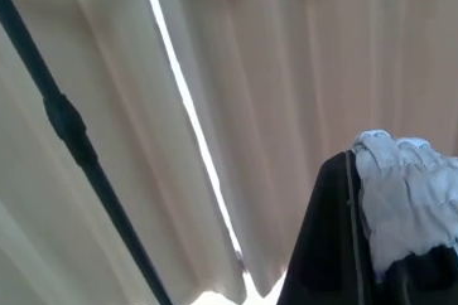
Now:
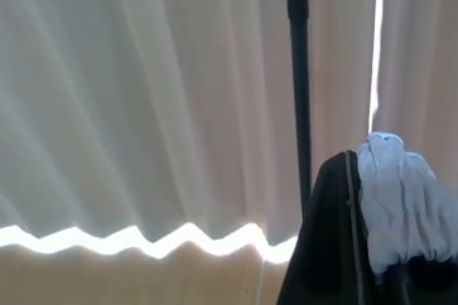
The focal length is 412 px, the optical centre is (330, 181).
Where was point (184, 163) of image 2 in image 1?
[42, 277]
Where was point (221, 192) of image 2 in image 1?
[93, 292]
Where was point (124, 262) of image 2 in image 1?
out of view
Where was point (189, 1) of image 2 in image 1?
out of view
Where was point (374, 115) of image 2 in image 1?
[220, 188]
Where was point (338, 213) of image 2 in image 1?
on the gripper
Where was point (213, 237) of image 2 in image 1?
out of view
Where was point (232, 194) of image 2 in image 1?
[106, 291]
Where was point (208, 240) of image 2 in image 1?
out of view
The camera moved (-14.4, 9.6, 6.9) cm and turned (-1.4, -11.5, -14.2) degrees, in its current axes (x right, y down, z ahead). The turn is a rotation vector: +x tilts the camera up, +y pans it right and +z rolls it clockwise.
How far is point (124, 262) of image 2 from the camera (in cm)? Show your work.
Same point in image 1: out of view, so can't triangulate
Depth ≈ 111.6 cm
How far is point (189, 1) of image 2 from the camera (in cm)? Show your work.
Same point in image 1: out of view, so can't triangulate
Depth ≈ 72.8 cm
